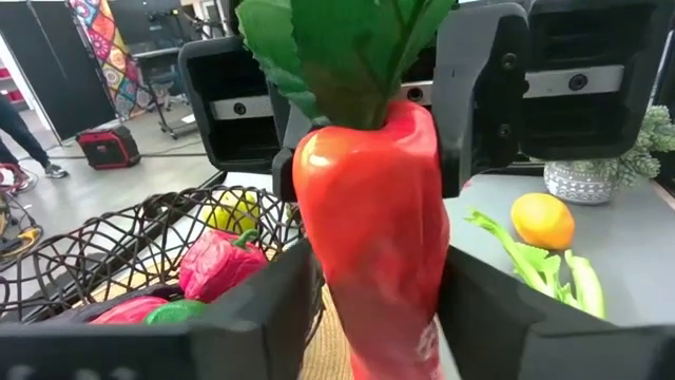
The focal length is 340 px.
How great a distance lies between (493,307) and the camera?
68 millimetres

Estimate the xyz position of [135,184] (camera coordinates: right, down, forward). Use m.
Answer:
(-1.743, -0.076, 2.884)

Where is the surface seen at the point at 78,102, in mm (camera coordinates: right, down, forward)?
(-2869, -988, 3700)

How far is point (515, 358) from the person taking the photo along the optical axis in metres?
0.062

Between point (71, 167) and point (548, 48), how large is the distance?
4.427 metres

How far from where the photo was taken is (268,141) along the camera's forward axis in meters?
0.174

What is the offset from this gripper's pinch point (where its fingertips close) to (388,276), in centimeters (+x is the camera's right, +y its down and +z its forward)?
(0.1, 0.0, -3.0)

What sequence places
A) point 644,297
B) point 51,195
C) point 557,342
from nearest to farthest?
point 557,342
point 644,297
point 51,195

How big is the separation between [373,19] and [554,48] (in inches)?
3.86

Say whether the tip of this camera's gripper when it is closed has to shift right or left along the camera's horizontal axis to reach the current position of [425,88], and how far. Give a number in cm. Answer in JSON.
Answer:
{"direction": "right", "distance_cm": 2.4}

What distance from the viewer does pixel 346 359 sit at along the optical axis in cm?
30.0

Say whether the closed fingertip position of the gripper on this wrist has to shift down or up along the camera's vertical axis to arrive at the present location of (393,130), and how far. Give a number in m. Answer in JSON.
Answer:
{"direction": "up", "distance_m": 0.032}

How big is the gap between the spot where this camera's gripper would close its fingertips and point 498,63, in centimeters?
7.7

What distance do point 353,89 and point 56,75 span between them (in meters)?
4.697

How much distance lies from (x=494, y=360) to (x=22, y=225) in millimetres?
3418

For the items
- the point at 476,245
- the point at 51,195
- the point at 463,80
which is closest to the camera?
the point at 463,80

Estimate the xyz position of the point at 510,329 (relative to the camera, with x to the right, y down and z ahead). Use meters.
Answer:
(0.031, 0.025, 0.062)

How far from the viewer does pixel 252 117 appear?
167 mm

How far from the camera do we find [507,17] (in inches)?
4.31

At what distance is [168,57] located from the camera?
353.2cm

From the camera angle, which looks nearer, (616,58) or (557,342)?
(557,342)

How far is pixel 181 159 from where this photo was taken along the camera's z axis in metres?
3.230

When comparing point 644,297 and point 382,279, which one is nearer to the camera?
point 382,279

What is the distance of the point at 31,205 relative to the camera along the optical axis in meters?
2.813

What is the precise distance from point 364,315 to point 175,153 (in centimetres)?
375.1

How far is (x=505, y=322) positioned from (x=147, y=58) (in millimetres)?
4153

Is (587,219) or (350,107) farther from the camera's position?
(587,219)
